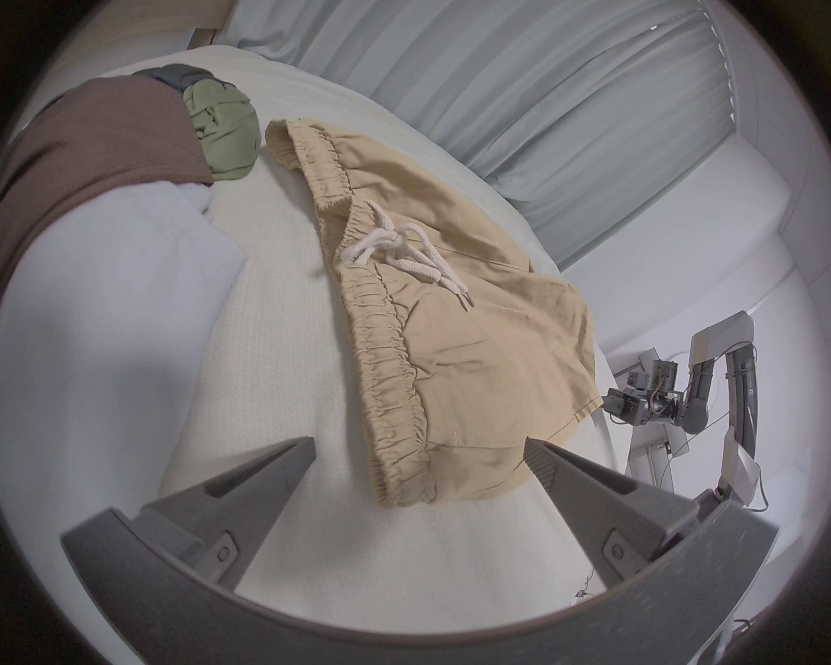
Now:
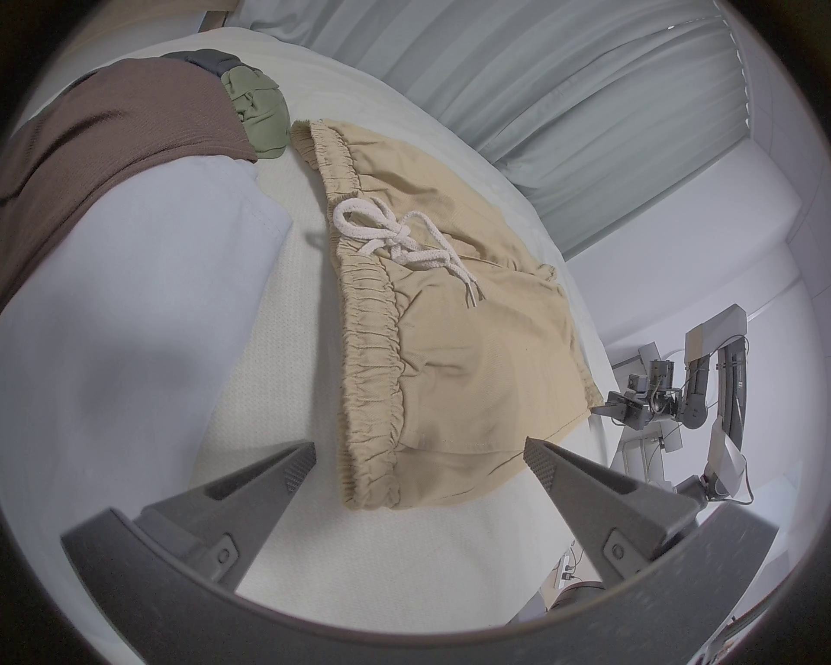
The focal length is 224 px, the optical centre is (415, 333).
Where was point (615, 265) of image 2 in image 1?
[610, 273]
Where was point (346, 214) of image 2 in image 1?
moved
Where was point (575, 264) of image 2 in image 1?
[570, 275]
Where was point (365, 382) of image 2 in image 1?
moved
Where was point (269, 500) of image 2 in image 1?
on the gripper
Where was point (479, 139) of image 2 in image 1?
[468, 155]
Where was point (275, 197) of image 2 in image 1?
[230, 226]
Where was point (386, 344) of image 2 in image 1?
moved
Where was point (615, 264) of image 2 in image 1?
[610, 272]
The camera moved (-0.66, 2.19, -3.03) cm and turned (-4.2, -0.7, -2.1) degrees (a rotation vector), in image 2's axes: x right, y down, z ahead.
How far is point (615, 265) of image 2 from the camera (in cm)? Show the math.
Same point in image 1: (610, 273)
Lens distortion: too large to triangulate
Depth by eye ~ 154.1 cm
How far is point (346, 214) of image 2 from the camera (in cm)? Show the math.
Same point in image 1: it moved, so can't triangulate
Depth by eye ~ 13.1 cm
